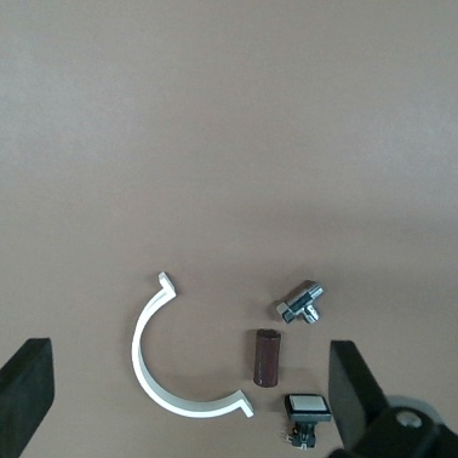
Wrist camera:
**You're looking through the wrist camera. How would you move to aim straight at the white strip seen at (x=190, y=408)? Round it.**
0.03m to the left / 0.23m down

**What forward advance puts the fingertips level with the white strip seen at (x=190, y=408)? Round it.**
0.37m

